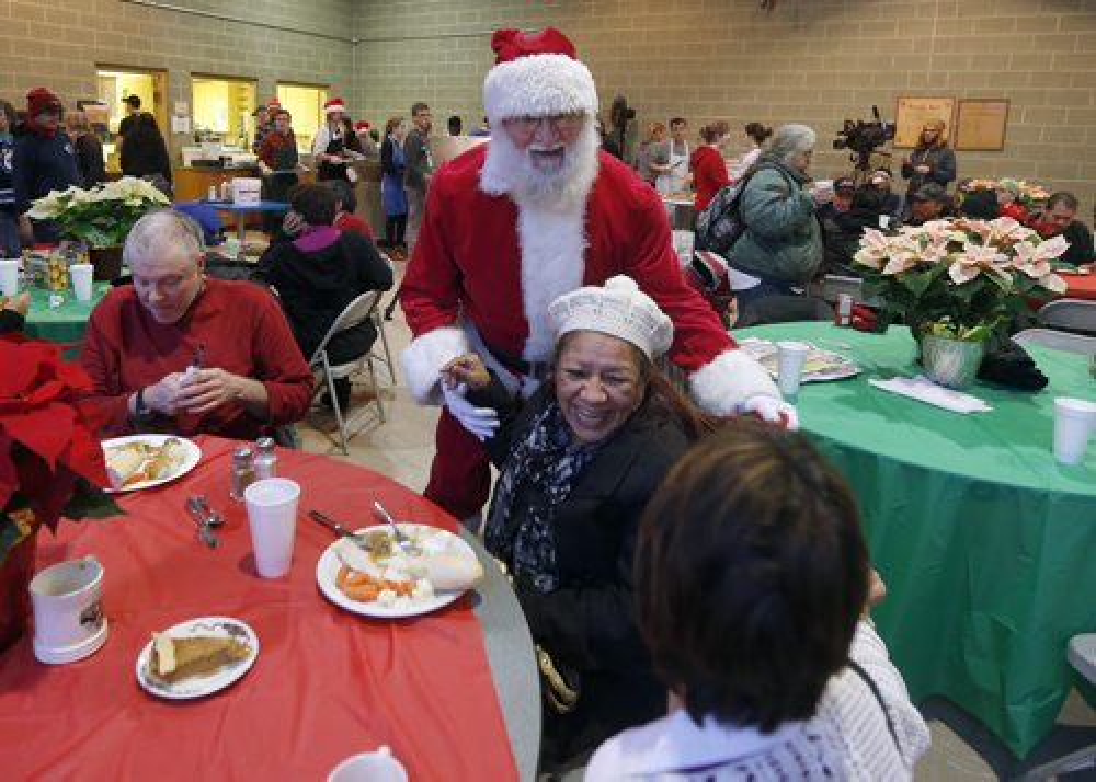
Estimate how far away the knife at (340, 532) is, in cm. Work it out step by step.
Edges: (308, 511), (371, 548)
True span across the view ~ 12.4 cm
Span in pixels = sqrt((371 - 308)**2 + (548 - 511)**2) = 73 px
Focal length ~ 820 px
Depth = focal length * true span / span in pixels = 820 * 12.4 / 73 = 139.3 cm
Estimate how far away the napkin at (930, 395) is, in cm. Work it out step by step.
Edges: (873, 377), (983, 412)
True span across the view ~ 31.8 cm
Span in pixels = sqrt((983 - 873)**2 + (412 - 377)**2) = 115 px
Depth = focal length * true span / span in pixels = 820 * 31.8 / 115 = 226.7 cm
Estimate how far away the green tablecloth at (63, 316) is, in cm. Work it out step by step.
Edges: (32, 288), (109, 288)
True span across the view ~ 25.4 cm
Span in pixels = 109 - 32 = 77 px
Depth = focal length * true span / span in pixels = 820 * 25.4 / 77 = 270.5 cm
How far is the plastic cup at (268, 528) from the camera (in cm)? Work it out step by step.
Edges: (275, 476), (263, 578)
True span across the view ~ 15.6 cm
Span in pixels = sqrt((275 - 263)**2 + (578 - 476)**2) = 103 px
Depth = focal length * true span / span in pixels = 820 * 15.6 / 103 = 124.2 cm
